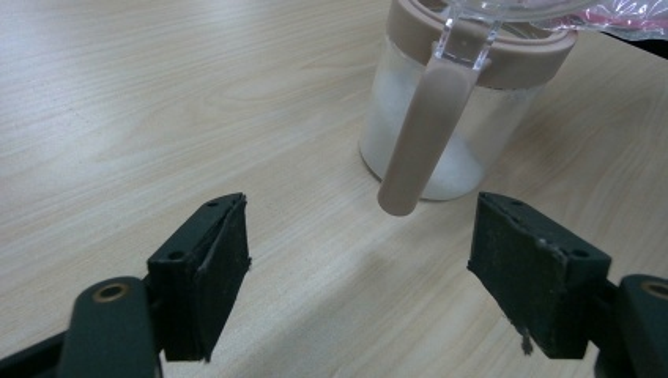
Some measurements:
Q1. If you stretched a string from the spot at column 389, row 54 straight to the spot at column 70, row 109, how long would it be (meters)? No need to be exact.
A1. Approximately 0.19 m.

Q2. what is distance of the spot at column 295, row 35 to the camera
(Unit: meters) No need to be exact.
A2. Estimated at 0.31 m.

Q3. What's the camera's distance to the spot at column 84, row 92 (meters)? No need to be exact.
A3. The depth is 0.22 m.

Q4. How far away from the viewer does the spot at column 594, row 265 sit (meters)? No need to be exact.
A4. Maybe 0.06 m.

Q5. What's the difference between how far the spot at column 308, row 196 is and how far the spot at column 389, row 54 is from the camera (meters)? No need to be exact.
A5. Roughly 0.03 m.

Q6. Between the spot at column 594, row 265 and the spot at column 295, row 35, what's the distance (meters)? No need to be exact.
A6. approx 0.30 m

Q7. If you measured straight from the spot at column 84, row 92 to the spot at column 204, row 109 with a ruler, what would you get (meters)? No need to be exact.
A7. roughly 0.08 m

